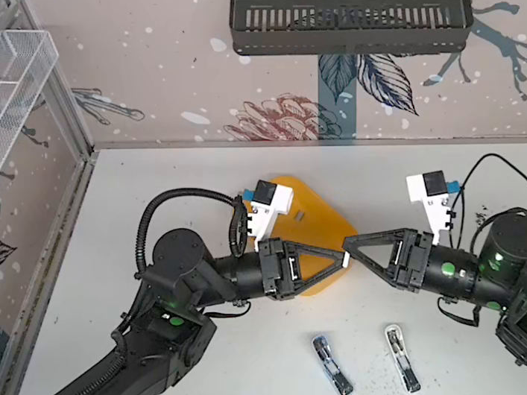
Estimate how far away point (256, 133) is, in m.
1.260
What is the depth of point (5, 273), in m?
0.995
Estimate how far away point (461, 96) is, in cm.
119.5
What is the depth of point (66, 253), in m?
1.062
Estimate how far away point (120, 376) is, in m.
0.531
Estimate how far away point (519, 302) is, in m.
0.565
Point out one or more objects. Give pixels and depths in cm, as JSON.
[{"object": "black hanging wire basket", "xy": [303, 14], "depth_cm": 108.1}]
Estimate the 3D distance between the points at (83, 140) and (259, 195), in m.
0.738
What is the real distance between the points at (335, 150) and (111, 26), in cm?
53.9
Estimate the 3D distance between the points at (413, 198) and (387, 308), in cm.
37.2
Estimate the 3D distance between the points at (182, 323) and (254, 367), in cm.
31.3
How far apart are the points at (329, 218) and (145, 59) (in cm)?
49.5
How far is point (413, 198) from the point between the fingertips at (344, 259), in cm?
11.3
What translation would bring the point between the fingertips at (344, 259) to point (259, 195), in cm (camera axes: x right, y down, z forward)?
-10.6, -7.9, 1.2
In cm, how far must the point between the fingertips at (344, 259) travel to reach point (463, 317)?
15.4
